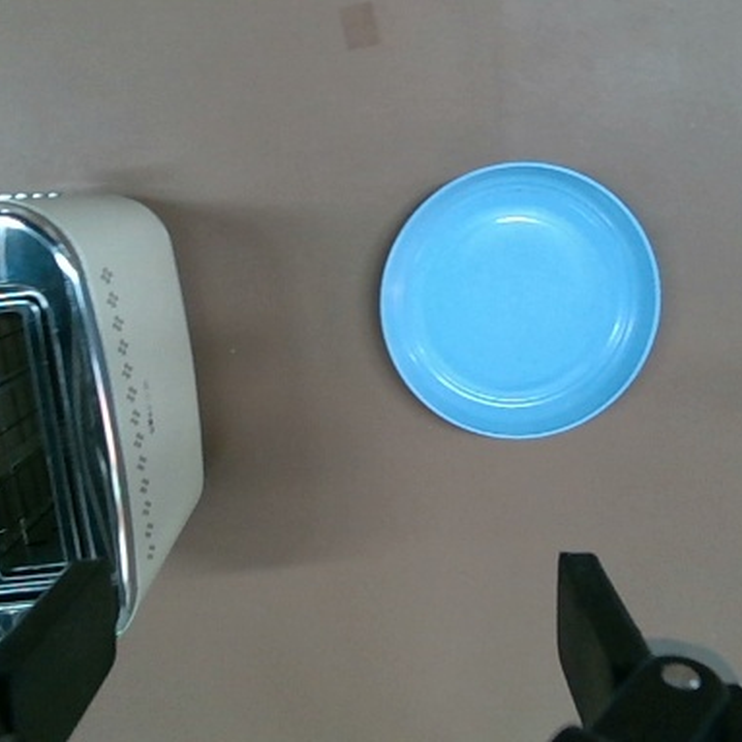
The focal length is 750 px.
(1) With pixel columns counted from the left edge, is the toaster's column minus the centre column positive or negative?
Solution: Negative.
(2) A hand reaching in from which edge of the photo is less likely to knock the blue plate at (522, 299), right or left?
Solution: Left.
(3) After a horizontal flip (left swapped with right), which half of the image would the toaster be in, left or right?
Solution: Right.
